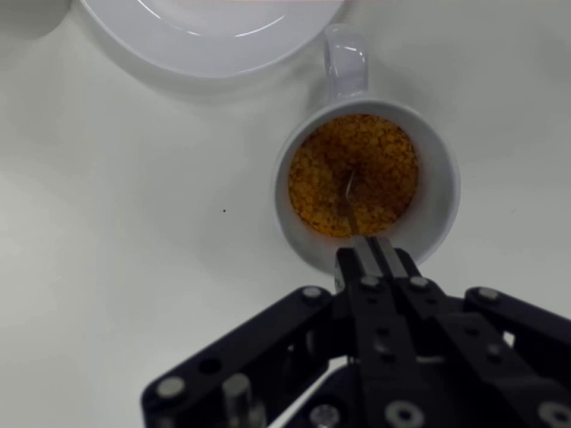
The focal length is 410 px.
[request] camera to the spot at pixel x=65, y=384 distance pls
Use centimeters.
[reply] approximately 34.5 cm
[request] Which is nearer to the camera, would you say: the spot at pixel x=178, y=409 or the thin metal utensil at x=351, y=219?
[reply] the spot at pixel x=178, y=409
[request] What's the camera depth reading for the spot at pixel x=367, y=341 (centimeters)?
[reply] approximately 8.9 cm
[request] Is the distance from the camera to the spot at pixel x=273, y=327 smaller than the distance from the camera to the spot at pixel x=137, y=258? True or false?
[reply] true
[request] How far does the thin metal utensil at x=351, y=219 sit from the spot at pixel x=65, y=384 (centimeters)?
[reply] approximately 28.6 cm
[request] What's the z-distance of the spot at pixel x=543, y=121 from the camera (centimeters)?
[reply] approximately 27.2 cm
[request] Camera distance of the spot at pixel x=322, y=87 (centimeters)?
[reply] approximately 27.3 cm
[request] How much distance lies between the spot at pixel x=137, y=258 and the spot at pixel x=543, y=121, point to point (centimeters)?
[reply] approximately 30.5 cm
